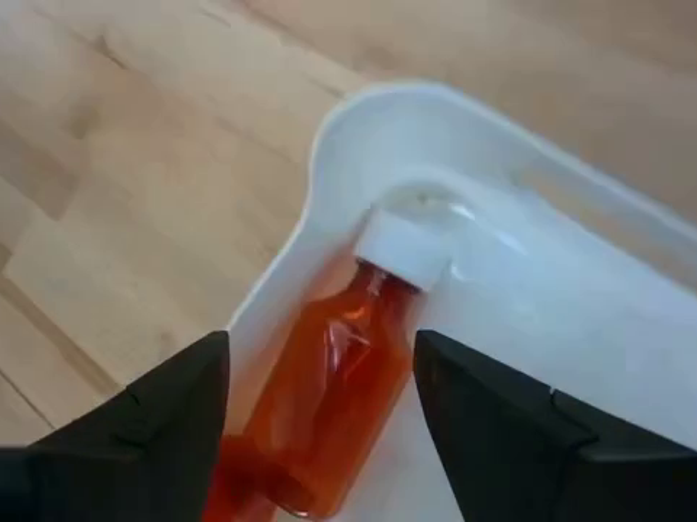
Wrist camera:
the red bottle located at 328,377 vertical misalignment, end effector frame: down: 0.034 meters
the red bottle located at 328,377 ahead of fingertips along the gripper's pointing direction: 0.039 meters
